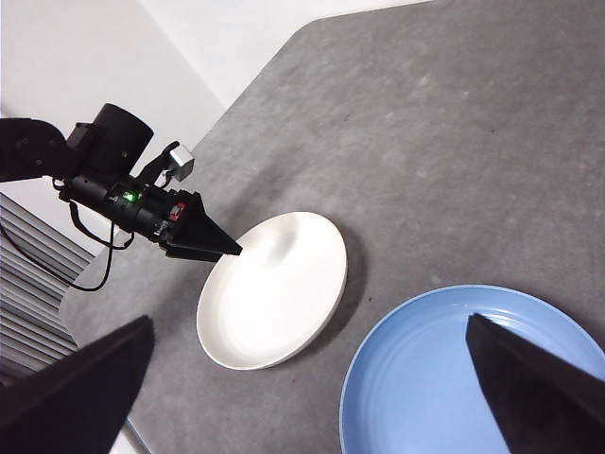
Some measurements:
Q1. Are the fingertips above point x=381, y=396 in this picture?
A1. yes

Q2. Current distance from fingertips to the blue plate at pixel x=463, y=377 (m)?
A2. about 0.264 meters

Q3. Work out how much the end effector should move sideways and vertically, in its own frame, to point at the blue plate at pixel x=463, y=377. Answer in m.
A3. right 0.121 meters, down 0.163 meters

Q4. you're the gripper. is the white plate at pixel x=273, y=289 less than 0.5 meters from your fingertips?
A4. yes

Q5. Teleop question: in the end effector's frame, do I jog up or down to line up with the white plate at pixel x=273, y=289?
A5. down

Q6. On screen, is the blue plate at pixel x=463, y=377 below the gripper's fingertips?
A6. yes

